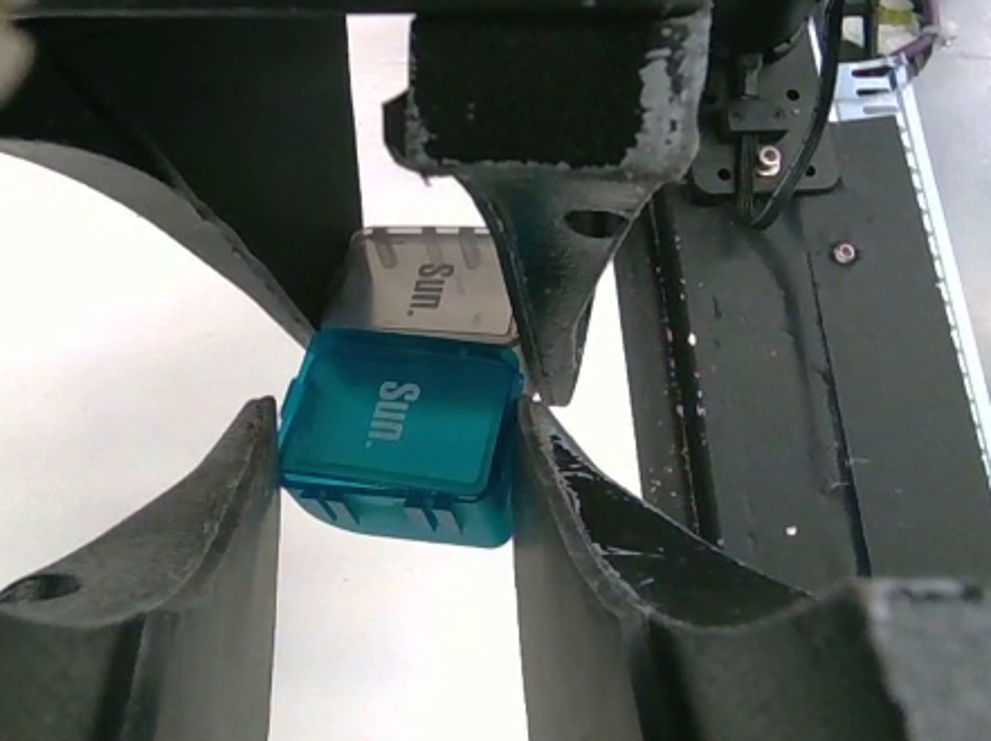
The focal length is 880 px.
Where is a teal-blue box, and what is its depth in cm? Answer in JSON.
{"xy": [394, 416], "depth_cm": 14.8}
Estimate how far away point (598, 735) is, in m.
0.068
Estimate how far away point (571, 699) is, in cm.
8.0
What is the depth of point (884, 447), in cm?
37.7
